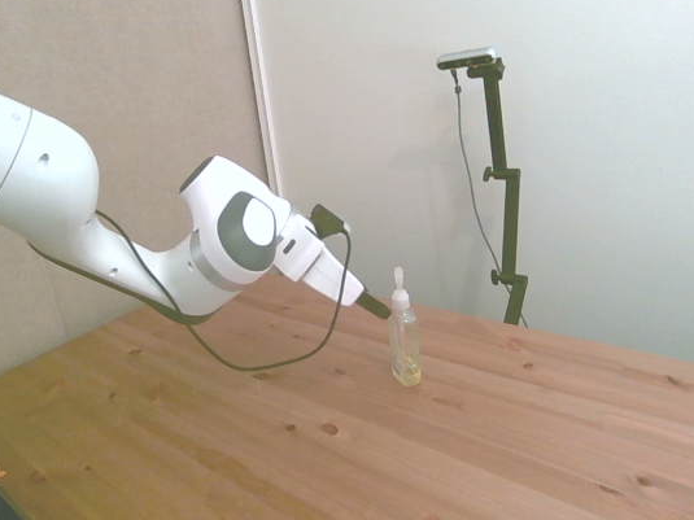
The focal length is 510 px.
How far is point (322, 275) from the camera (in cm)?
65.2
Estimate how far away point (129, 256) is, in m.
0.590
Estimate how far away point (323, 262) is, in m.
0.652
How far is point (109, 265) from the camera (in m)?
0.561
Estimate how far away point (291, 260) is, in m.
0.655
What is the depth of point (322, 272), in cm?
65.1
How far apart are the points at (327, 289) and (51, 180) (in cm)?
35.2
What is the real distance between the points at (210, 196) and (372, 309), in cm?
29.8
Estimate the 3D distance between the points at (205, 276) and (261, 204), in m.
0.109
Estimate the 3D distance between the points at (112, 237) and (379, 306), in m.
0.385
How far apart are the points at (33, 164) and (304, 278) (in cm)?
34.7
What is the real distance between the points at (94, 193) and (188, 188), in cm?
16.3
